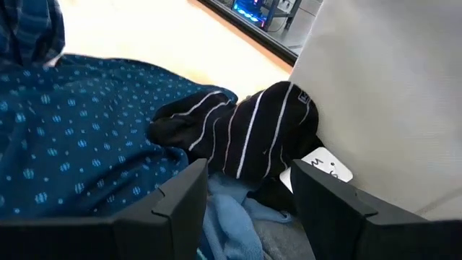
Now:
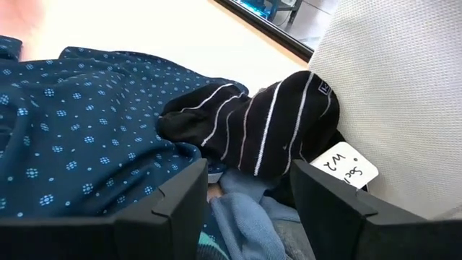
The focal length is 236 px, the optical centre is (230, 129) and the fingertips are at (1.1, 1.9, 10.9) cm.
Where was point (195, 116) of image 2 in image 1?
[185, 122]
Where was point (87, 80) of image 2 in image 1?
[82, 87]
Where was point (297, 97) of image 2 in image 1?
[278, 105]
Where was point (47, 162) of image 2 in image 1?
[42, 164]
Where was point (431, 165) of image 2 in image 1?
[401, 169]
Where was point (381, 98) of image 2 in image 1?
[357, 107]
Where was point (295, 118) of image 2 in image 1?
[275, 125]
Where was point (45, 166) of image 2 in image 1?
[40, 167]
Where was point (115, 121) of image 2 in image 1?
[108, 126]
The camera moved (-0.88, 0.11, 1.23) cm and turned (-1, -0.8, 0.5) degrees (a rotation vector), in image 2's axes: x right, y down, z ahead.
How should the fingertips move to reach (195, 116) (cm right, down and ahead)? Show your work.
Same point in image 1: (185, 122)
Lens distortion: small
Corrected for the turn = (185, 122) rotated by (1, 0.8, -0.5) degrees = (188, 118)
Parallax in x = 188 - 195 = -7 px, too small to triangulate
Estimated depth ≈ 21.3 cm
Right of the camera = (x - centre x) · depth / focal length = (195 - 230) · 21.3 / 236 = -3.2 cm
Down from the camera = (y - centre y) · depth / focal length = (116 - 129) · 21.3 / 236 = -1.2 cm
Offset = (right, down, depth) - fingertips = (-3.2, -1.2, 21.3) - (1.1, 1.9, 10.9) = (-4.3, -3.1, 10.4) cm
Would closing now pinch that exact spot? no
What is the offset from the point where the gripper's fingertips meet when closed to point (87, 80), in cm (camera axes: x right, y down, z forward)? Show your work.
Same point in image 1: (82, 87)
Lens distortion: small
Corrected for the turn = (82, 87) rotated by (1, 0.8, -0.5) degrees = (86, 84)
Parallax in y = 84 - 80 = 4 px, too small to triangulate
Estimated depth ≈ 17.0 cm
Right of the camera = (x - centre x) · depth / focal length = (87 - 230) · 17.0 / 236 = -10.3 cm
Down from the camera = (y - centre y) · depth / focal length = (80 - 129) · 17.0 / 236 = -3.5 cm
Offset = (right, down, depth) - fingertips = (-10.3, -3.5, 17.0) - (1.1, 1.9, 10.9) = (-11.4, -5.4, 6.1) cm
Would closing now pinch that exact spot? no
